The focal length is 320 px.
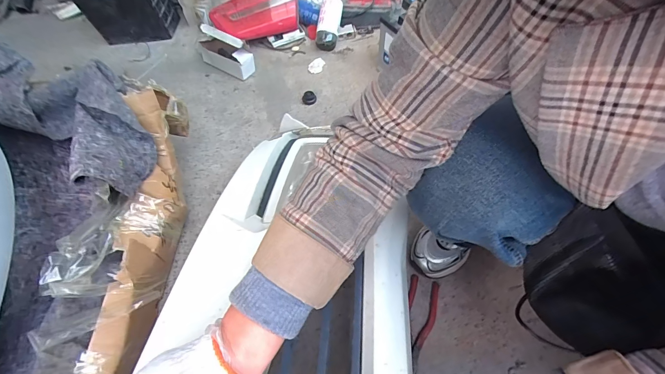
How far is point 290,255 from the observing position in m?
0.263

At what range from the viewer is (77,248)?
50.4cm

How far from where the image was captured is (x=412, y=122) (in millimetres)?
245

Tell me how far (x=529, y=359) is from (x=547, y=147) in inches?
20.69

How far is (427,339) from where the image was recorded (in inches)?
23.46

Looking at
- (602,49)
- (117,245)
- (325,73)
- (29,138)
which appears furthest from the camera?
(325,73)

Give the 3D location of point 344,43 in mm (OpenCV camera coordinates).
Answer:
(38, -475, 1074)

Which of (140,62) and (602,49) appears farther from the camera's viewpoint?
(140,62)

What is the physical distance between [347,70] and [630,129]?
36.34 inches

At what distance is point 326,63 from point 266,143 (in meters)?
0.477

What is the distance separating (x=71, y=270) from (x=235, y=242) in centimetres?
28.2

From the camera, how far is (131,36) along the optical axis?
109.4 cm

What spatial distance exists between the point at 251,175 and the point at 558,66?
0.480 m

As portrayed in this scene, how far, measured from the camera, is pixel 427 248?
62.7 cm

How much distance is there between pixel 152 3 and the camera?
1.009 m

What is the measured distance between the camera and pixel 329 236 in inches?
10.77

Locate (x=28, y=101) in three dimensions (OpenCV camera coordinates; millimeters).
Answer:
(-548, -155, 586)

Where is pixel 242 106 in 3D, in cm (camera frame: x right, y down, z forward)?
(-25.7, -23.0, 92.7)

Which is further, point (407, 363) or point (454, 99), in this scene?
point (407, 363)

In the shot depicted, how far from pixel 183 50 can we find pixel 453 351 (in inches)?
45.21

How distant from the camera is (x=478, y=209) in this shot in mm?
275

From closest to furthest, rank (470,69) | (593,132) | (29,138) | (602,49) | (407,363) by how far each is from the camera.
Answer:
(602,49) → (593,132) → (470,69) → (407,363) → (29,138)
